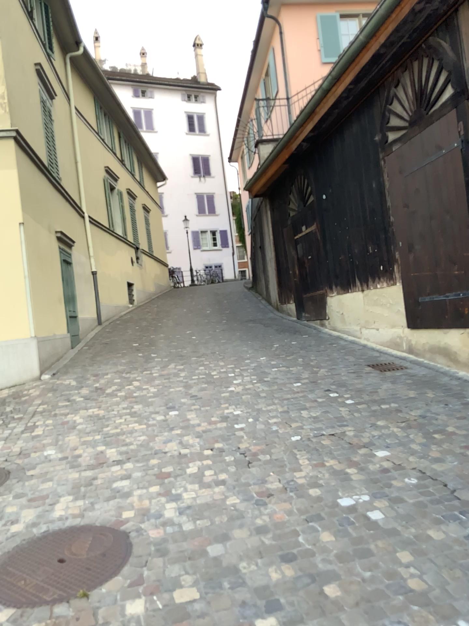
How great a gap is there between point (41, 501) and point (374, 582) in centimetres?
225

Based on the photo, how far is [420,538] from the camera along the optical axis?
2684 millimetres

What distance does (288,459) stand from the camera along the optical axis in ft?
12.6

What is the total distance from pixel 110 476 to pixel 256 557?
1578mm

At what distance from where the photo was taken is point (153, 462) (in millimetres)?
4031

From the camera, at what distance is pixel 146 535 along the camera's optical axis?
2.93m

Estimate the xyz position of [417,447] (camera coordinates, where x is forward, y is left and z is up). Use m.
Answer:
(3.83, -1.34, -1.00)

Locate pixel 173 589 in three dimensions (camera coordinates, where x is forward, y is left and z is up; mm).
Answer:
(2414, 289, -1293)

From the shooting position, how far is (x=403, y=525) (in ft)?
9.22

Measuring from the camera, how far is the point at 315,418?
15.7 ft

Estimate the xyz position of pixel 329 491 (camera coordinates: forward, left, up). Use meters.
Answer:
(3.27, -0.59, -1.13)

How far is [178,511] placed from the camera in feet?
10.4

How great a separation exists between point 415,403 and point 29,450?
11.7 feet

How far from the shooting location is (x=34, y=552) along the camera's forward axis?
2.84 meters

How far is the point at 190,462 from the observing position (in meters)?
3.96
